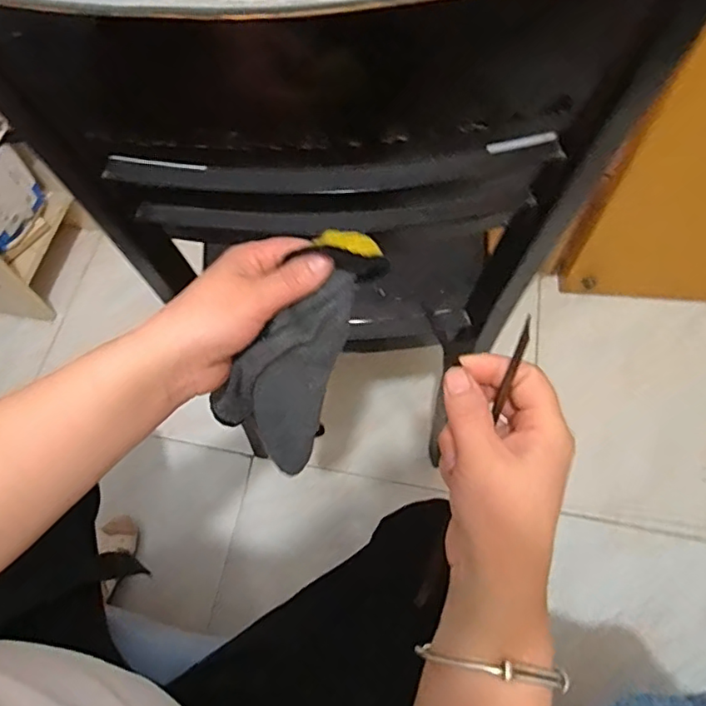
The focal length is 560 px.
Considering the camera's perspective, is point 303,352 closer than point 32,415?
No

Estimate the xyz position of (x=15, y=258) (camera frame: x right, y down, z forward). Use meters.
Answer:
(-0.690, -0.193, 1.089)

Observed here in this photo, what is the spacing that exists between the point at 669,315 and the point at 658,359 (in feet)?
0.395

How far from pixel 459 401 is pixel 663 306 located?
1.113 metres

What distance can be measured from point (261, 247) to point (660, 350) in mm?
1079

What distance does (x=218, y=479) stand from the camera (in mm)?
1045

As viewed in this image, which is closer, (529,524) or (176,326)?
(529,524)

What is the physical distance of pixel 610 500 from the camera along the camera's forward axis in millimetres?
1024

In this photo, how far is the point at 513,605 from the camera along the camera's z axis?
0.272m

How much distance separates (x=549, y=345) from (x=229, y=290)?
91.3cm

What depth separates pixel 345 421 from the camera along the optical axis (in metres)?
1.091

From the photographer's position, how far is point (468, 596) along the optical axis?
0.290m

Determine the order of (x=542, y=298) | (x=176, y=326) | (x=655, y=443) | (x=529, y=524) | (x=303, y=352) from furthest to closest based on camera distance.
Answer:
1. (x=542, y=298)
2. (x=655, y=443)
3. (x=303, y=352)
4. (x=176, y=326)
5. (x=529, y=524)

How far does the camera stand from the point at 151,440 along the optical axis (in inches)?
42.53

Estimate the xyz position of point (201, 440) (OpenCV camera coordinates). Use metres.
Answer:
(-0.297, 0.169, 1.078)

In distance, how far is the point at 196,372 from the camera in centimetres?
32.4

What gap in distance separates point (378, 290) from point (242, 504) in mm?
518

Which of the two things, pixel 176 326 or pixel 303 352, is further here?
pixel 303 352

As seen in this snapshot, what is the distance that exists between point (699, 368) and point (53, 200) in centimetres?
138.0

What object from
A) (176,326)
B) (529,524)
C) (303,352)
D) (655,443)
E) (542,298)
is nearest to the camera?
(529,524)

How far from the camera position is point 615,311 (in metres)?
1.216

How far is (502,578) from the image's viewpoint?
277mm

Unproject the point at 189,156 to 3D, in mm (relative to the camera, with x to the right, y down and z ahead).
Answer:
(-110, -132, 367)
